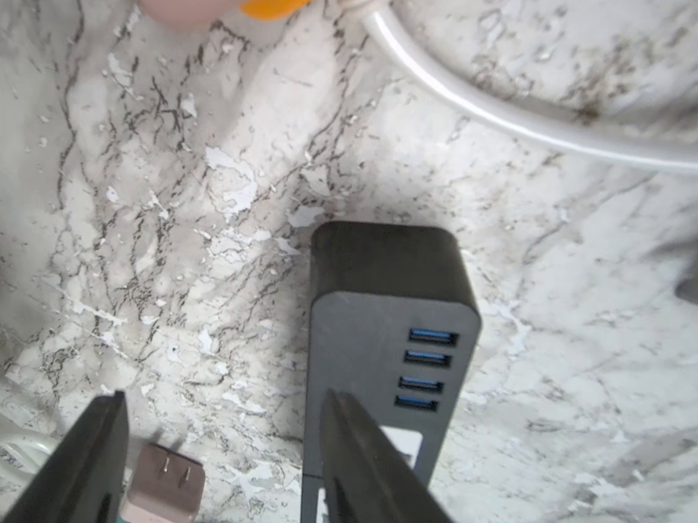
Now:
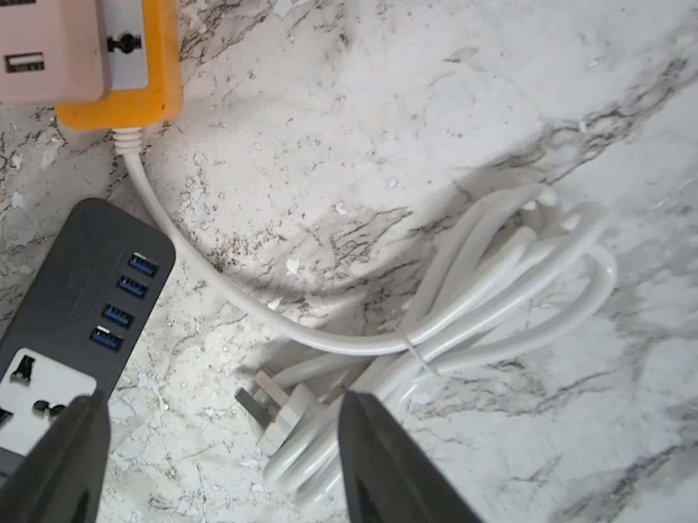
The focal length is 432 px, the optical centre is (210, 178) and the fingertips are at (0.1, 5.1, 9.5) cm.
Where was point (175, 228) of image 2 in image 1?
[478, 91]
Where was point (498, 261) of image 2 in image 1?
out of view
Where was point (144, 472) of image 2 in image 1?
[512, 401]
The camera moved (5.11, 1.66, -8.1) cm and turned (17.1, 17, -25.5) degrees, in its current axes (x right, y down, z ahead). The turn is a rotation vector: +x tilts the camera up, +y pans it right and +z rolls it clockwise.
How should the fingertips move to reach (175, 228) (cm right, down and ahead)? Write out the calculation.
Same point in image 1: (478, 91)
Lens distortion: small
Without the rotation = (478, 91) rotated by (-17.1, -17, 25.5) degrees = (313, 305)
Parallax in x = 313 − 175 = 138 px
Pixels from centre = 313 − 210 = 103 px
Depth = (focal length × move right − pixels from centre × move ahead) ÷ parallax = (432 × 5.11 − 103 × (-8.1)) ÷ 138 = (2207.52 − (-834.3)) ÷ 138 = 3041.82 ÷ 138 = 22.0 cm
Right of the camera = (x − centre x) × depth ÷ focal length = (175 − 210) × 22.0 ÷ 432 = -1.8 cm
Down from the camera = (y − centre y) × depth ÷ focal length = (228 − 178) × 22.0 ÷ 432 = 2.5 cm
From the fingertips = (right, down, depth) − fingertips = (-1.8, 2.5, 22.0) − (0.1, 5.1, 9.5) = (-1.9, -2.6, 12.5) cm
Would closing now pinch that exact spot? no
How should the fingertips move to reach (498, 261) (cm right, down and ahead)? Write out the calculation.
Same point in image 1: out of view, so can't triangulate
Depth by eye ≈ 16.7 cm
Right of the camera ≈ 11.1 cm
Down from the camera ≈ 3.0 cm
From the fingertips = (right, down, depth) − fingertips = (11.1, 3.0, 16.7) − (0.1, 5.1, 9.5) = (11.0, -2.1, 7.2) cm
Would closing now pinch that exact spot? no
